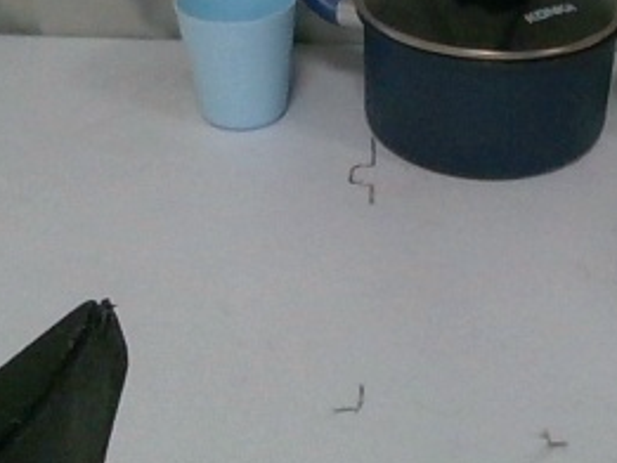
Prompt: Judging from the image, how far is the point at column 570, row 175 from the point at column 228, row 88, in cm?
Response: 22.2 centimetres.

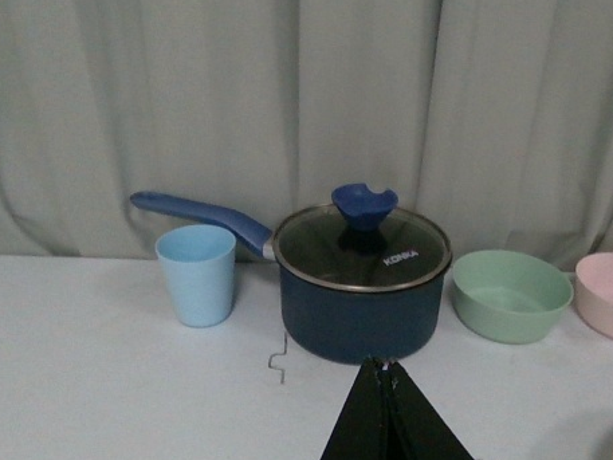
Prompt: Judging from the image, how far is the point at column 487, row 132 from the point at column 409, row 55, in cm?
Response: 11.0 centimetres.

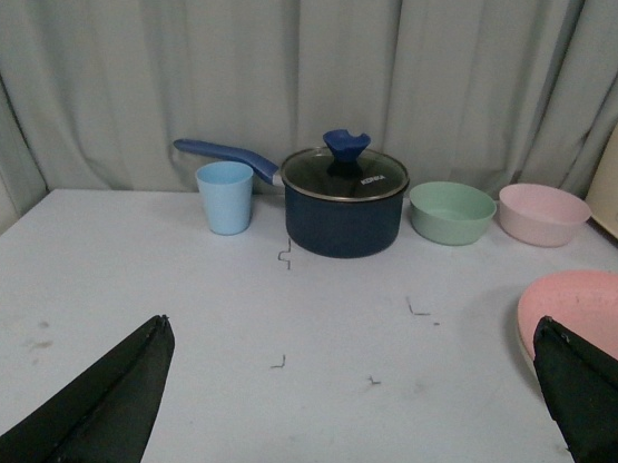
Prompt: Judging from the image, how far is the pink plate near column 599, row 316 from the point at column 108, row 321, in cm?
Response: 53.0 centimetres.

